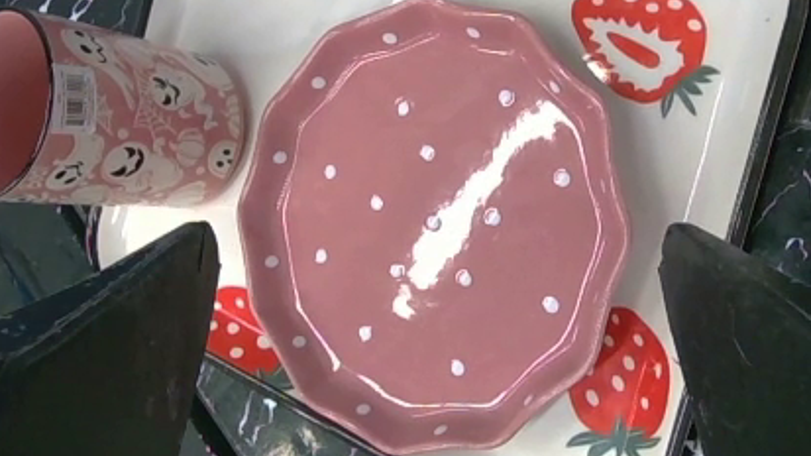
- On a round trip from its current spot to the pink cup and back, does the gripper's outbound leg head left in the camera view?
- yes
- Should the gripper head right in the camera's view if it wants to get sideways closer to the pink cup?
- no
